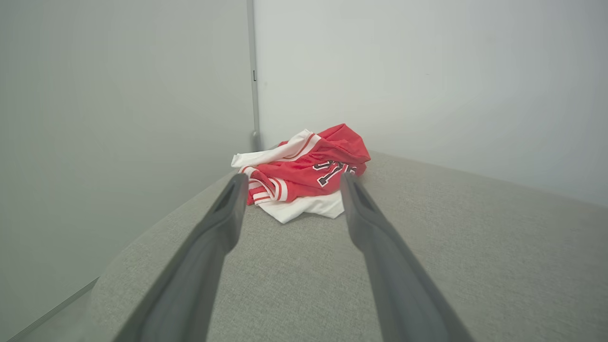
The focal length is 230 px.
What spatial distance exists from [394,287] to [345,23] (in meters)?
0.723

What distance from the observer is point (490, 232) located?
28.8cm

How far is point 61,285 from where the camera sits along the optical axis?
0.483 meters

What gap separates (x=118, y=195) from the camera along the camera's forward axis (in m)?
0.551

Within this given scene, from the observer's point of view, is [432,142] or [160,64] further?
[432,142]

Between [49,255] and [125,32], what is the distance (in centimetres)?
49.7

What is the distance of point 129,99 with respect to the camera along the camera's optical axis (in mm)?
515

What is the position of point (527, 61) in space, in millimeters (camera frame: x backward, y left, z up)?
(-497, -507, 229)

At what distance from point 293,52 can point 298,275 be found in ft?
2.259

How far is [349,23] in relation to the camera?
0.634 meters

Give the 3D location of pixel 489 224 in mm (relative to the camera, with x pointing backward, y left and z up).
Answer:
(-301, -248, -82)

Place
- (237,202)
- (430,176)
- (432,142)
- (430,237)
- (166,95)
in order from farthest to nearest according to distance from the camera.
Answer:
(432,142) > (166,95) > (430,176) > (430,237) > (237,202)

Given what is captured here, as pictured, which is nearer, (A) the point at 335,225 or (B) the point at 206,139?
(A) the point at 335,225

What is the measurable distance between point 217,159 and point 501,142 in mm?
841

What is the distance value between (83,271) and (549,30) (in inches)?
46.44

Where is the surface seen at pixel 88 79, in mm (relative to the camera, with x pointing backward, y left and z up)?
(-439, 427, 166)

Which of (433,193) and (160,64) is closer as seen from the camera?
(433,193)

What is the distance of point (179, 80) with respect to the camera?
605 mm

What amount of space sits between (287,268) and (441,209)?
0.769 ft

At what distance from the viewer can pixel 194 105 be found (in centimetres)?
66.2

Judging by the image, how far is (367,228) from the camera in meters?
0.075

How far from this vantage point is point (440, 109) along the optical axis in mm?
621

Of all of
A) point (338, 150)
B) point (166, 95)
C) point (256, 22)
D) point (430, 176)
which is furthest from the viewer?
point (256, 22)
